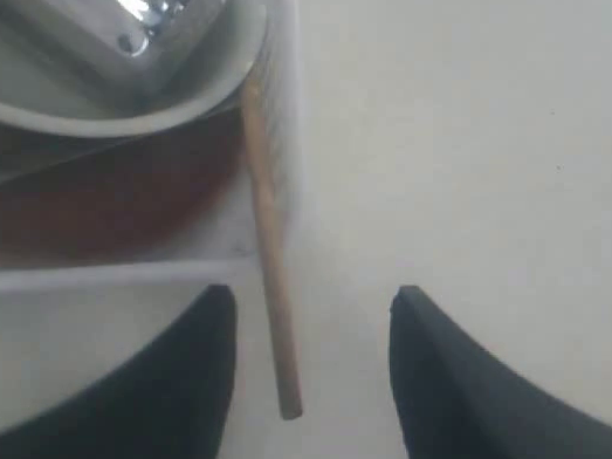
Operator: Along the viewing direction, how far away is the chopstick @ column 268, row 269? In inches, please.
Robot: 8.7
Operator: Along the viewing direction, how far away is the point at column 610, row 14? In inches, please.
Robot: 11.1
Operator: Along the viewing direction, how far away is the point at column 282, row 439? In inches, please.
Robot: 8.6
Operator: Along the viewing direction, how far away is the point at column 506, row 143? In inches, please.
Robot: 10.2
